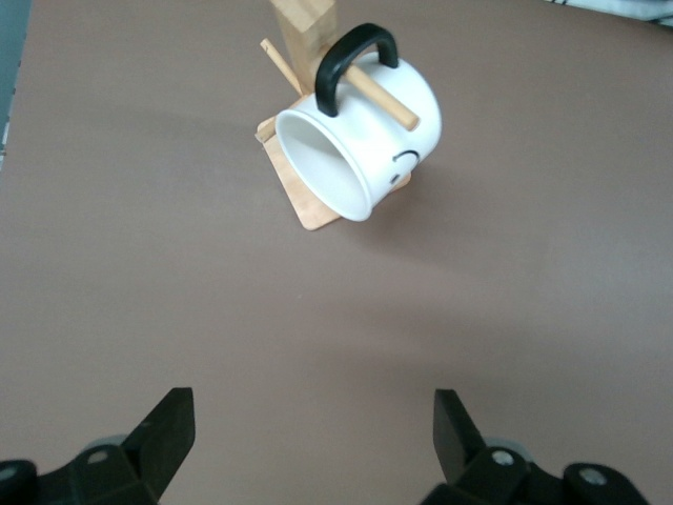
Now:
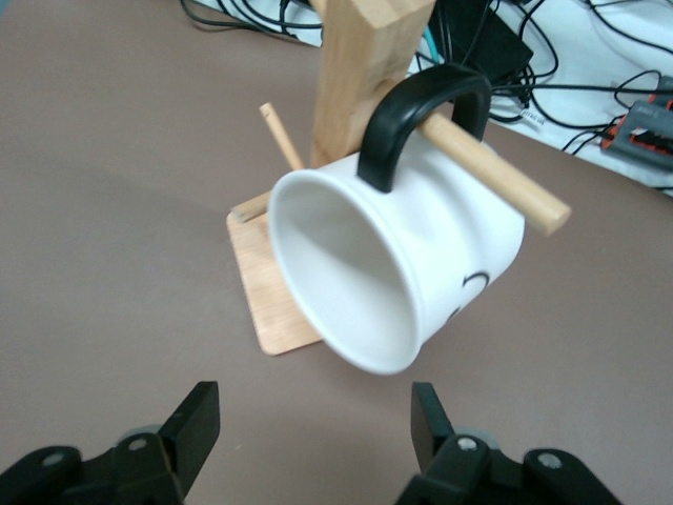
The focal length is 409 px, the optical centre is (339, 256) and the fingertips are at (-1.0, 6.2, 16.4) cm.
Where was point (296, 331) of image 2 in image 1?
[325, 210]
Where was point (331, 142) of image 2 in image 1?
[305, 79]
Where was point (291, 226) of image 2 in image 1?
[294, 140]
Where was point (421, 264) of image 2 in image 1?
[360, 156]
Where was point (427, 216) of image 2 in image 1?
[363, 125]
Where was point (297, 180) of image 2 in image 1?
[285, 115]
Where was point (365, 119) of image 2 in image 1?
[315, 71]
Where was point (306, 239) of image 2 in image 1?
[306, 146]
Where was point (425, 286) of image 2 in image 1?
[366, 169]
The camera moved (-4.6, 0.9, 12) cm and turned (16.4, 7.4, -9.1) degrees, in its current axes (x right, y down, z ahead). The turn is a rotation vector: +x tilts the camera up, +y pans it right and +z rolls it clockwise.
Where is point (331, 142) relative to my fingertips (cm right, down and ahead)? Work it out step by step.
In image 1: (305, 79)
Lens distortion: small
Without the rotation = (305, 79) rotated by (-16.4, -7.4, 9.1) degrees = (274, 197)
Shift in x = 274 - 331 = -57 px
Pixels from centre = 274 - 339 = -65 px
Depth = (focal length * move right - pixels from centre * move ahead) / shift = (409 * (-4.6) - (-65) * 12) / (-57) = (-1881.4 - (-780)) / (-57) = -1101.4 / (-57) = 19.3 cm
Right of the camera = (x - centre x) * depth / focal length = (331 - 339) * 19.3 / 409 = -0.4 cm
Down from the camera = (y - centre y) * depth / focal length = (142 - 256) * 19.3 / 409 = -5.4 cm
Offset = (right, down, depth) - fingertips = (-0.4, -5.4, 19.3) - (-1.0, 6.2, 16.4) = (0.6, -11.6, 2.9) cm
Between the fingers? no
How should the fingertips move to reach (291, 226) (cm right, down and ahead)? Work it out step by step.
In image 1: (294, 140)
Lens distortion: small
Without the rotation = (294, 140) rotated by (-16.4, -7.4, 9.1) degrees = (252, 249)
Shift in x = 252 - 291 = -39 px
Pixels from centre = 252 - 339 = -87 px
Depth = (focal length * move right - pixels from centre * move ahead) / shift = (409 * (-4.6) - (-87) * 12) / (-39) = (-1881.4 - (-1044)) / (-39) = -837.4 / (-39) = 21.5 cm
Right of the camera = (x - centre x) * depth / focal length = (291 - 339) * 21.5 / 409 = -2.5 cm
Down from the camera = (y - centre y) * depth / focal length = (226 - 256) * 21.5 / 409 = -1.6 cm
Offset = (right, down, depth) - fingertips = (-2.5, -1.6, 21.5) - (-1.0, 6.2, 16.4) = (-1.5, -7.8, 5.1) cm
Between the fingers? no
